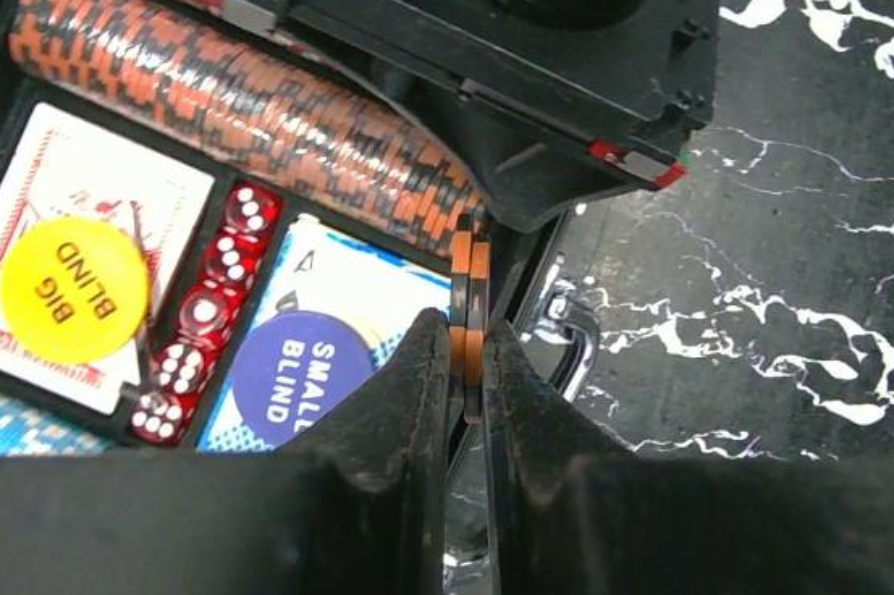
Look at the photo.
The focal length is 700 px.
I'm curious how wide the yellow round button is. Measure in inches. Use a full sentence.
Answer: The true width of the yellow round button is 1.9 inches.
